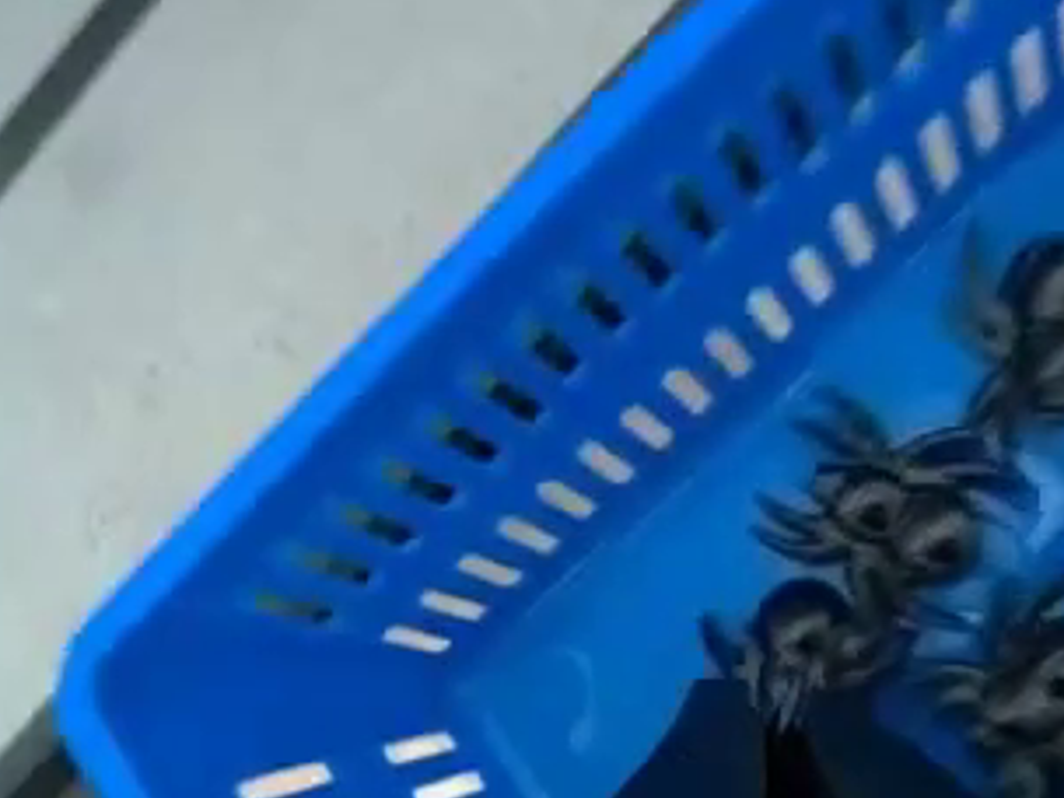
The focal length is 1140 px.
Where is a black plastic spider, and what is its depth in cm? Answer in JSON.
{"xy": [894, 519], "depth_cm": 14.0}
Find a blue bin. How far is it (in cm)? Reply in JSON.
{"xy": [379, 673], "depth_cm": 14.4}
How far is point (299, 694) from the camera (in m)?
0.131
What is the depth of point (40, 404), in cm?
129.6
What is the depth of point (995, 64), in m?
0.127
